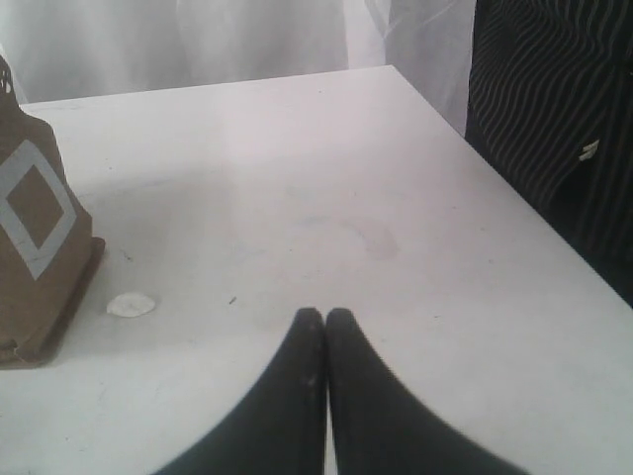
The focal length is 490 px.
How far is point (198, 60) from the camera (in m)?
0.747
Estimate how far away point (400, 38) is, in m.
0.783
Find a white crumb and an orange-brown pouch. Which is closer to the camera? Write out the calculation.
White crumb: pixel (132, 306), depth ~ 35.0 cm
Orange-brown pouch: pixel (40, 268), depth ~ 31.1 cm
Comparison: 31.1 < 35.0
Closer: orange-brown pouch
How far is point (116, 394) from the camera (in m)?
0.293
